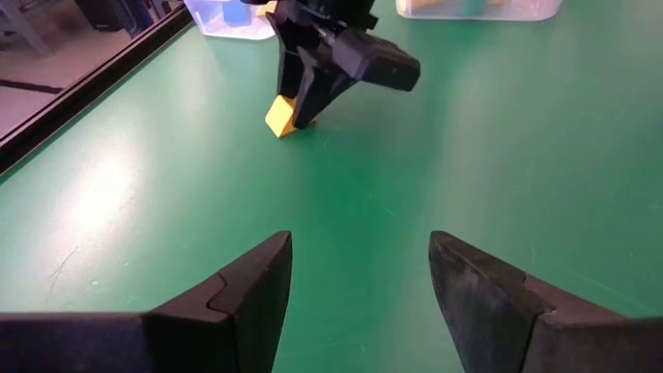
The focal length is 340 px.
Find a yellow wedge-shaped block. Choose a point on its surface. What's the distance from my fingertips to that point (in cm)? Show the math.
Where the fingertips would meet: at (365, 248), depth ≈ 11.0 cm
Yellow wedge-shaped block: at (280, 118), depth ≈ 29.8 cm
Forward = object depth - fingertip depth = 29.8 - 11.0 = 18.8 cm
Right of the fingertips ≈ -5.8 cm
Down from the fingertips ≈ -8.3 cm
Straight-line distance = √(forward² + right² + down²) = √(18.8² + (-5.8)² + (-8.3)²) = 21.4 cm
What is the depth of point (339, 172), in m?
0.27
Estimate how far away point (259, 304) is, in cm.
7.1
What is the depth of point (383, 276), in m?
0.21
